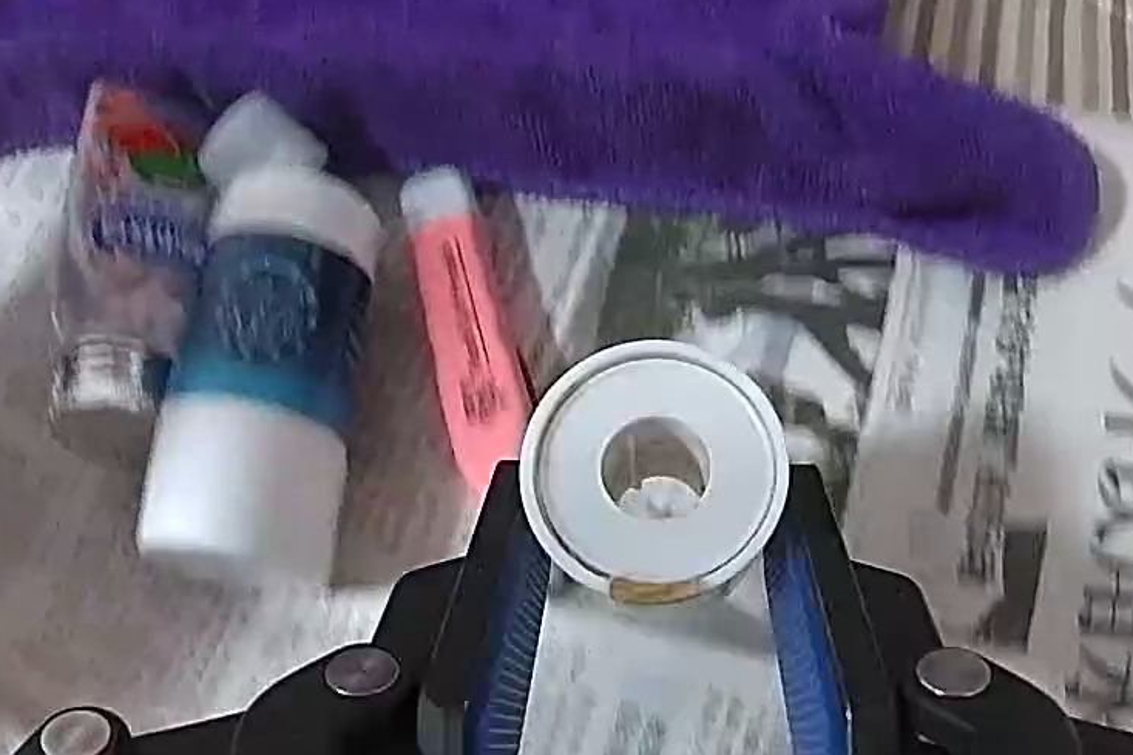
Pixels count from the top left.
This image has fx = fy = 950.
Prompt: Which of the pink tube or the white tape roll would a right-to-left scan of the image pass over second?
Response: the pink tube

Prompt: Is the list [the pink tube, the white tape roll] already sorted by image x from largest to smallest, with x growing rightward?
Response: no

